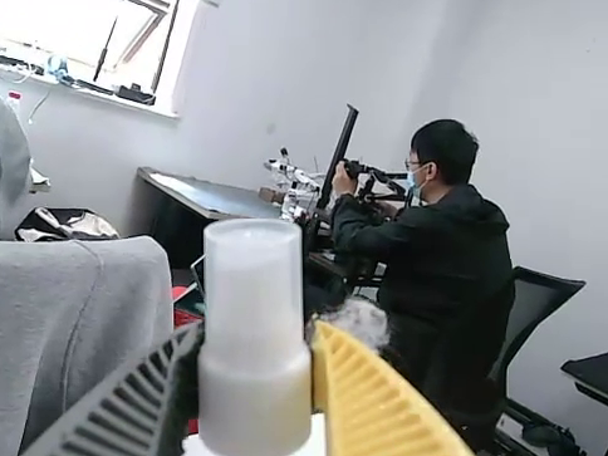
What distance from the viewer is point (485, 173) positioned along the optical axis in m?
2.850

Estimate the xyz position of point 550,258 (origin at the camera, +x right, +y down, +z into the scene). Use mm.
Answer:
(1078, 131, 2565)

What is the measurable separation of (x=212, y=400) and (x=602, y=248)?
263.3 centimetres

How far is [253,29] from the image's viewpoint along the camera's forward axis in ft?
9.027

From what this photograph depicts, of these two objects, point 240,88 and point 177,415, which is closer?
point 177,415

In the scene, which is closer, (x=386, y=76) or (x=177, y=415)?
(x=177, y=415)

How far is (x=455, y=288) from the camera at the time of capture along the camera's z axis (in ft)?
5.540

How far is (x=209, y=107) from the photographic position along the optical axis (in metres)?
2.749

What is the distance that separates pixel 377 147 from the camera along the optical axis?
3.278 meters

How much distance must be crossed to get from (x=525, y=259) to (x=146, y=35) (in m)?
1.988

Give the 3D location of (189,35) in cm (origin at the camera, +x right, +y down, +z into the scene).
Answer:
(-52.6, -88.0, 256.2)

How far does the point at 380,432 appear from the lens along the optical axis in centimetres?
8.9

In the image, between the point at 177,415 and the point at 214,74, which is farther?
the point at 214,74

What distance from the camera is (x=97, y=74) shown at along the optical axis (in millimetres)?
2442

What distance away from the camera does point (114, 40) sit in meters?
2.433

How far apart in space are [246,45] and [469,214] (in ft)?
5.154

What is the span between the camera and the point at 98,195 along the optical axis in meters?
2.514

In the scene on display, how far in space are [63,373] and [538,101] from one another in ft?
8.659

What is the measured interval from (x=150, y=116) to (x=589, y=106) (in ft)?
6.393

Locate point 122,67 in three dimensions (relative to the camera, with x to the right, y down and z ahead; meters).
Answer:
(-0.811, -0.719, 2.487)

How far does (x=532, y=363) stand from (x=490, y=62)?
57.93 inches
